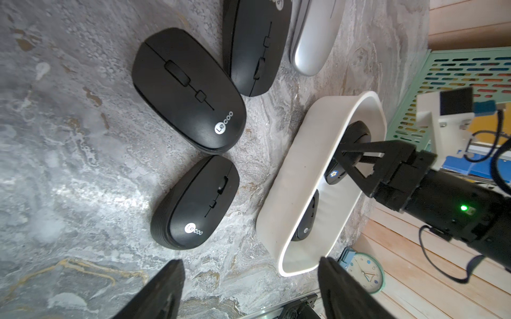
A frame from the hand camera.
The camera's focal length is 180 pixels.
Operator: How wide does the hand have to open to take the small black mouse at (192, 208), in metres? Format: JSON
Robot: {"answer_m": 0.056}
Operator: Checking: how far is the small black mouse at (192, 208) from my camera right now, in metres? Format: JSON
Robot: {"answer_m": 0.157}
